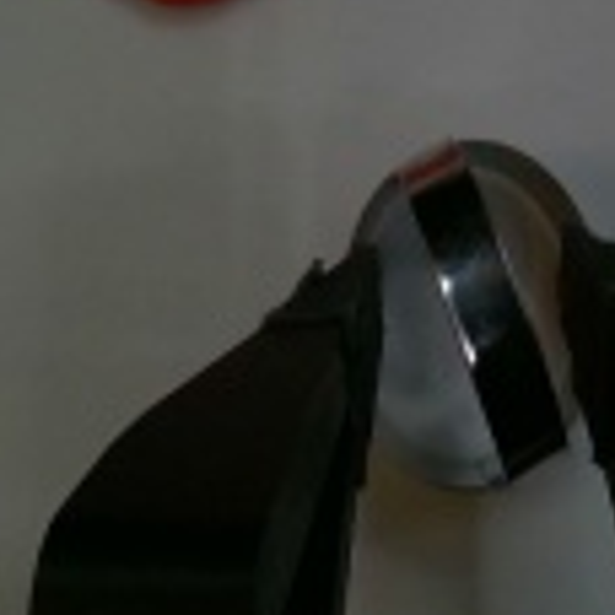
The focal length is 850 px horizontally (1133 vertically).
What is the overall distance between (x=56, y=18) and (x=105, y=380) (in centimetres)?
7.2

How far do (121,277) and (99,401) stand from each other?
24mm

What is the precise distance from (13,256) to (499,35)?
13.3 cm

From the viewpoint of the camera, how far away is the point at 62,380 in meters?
0.23

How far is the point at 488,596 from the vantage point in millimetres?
211

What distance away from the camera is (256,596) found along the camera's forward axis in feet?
0.24

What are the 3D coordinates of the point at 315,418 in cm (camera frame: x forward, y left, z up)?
(9.5, -0.1, -0.9)

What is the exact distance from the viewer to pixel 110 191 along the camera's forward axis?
0.23 m

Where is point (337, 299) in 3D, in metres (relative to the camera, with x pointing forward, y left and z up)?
(0.119, -0.004, 0.001)

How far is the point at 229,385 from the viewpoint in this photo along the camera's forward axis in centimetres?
10.0

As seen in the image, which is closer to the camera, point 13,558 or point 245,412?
point 245,412

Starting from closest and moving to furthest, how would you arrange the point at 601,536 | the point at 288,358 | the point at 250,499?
the point at 250,499
the point at 288,358
the point at 601,536

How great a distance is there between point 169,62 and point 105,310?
5.1 cm

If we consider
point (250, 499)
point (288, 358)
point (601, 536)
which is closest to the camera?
point (250, 499)

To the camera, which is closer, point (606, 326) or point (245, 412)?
point (245, 412)

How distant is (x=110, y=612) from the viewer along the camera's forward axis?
0.08 m

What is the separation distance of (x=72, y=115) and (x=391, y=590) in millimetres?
122

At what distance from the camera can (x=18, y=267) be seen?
0.751 ft

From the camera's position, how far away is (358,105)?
218 millimetres

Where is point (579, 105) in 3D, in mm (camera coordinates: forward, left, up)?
(210, -70, 39)

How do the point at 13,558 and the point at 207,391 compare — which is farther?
the point at 13,558

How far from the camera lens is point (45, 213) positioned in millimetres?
228

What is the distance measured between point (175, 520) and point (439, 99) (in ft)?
0.50
